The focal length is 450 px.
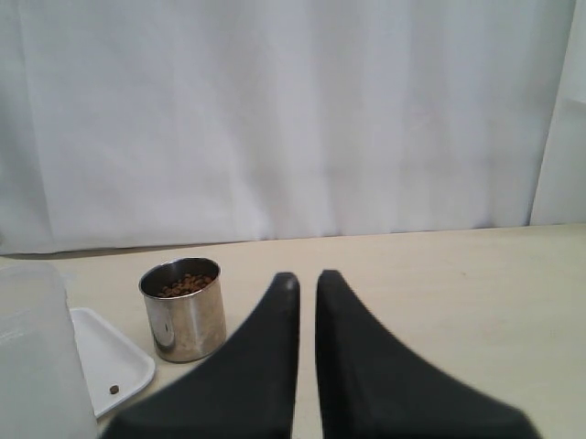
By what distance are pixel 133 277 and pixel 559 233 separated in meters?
0.66

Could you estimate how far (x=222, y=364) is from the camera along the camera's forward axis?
0.07 meters

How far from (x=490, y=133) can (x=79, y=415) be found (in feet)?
2.09

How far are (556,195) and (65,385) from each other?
2.383ft

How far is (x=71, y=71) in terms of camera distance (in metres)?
0.66

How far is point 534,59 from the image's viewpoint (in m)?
0.65

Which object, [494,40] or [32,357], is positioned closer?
[32,357]

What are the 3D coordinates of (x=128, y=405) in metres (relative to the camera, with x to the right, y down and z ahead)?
(-0.151, 0.189, 0.422)

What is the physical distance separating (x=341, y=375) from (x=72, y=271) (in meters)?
0.70

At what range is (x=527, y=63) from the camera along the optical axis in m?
0.66

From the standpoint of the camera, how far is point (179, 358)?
1.533 ft

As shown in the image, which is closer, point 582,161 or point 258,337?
point 258,337

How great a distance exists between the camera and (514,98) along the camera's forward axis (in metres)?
0.67

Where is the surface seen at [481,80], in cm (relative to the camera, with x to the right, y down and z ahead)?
(27.5, -17.6, 66.3)

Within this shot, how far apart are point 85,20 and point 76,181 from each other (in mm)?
241

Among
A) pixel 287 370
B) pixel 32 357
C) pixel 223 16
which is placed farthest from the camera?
pixel 223 16

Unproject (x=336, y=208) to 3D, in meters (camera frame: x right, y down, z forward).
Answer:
(0.073, 0.011, 0.738)

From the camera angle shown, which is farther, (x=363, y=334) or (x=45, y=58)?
(x=45, y=58)

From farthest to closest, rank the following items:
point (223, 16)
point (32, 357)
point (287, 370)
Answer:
point (223, 16)
point (32, 357)
point (287, 370)

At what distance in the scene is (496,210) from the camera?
2.436ft

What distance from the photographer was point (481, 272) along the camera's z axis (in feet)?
2.02

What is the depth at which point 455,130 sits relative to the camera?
69.0 cm

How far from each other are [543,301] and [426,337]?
0.17m
